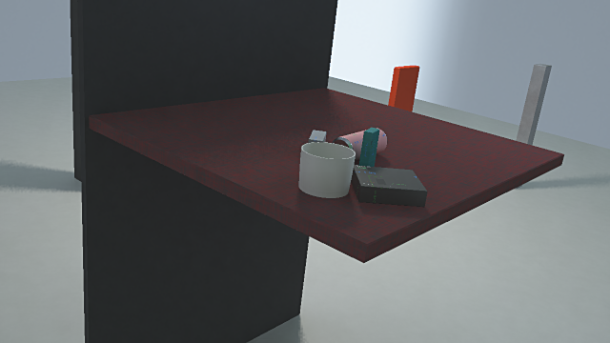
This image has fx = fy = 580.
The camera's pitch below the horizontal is 19°.
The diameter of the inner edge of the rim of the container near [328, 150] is 3.4 inches.
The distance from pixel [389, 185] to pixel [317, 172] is 4.8 inches.
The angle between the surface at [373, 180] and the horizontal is 0°.
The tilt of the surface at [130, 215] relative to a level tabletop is 90°.
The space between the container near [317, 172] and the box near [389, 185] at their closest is 0.3 inches.
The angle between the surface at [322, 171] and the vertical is 2°.
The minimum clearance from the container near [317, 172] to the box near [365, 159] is 3.4 inches.
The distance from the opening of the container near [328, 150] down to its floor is 2.6 inches.
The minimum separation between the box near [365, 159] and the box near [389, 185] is 1.8 inches.
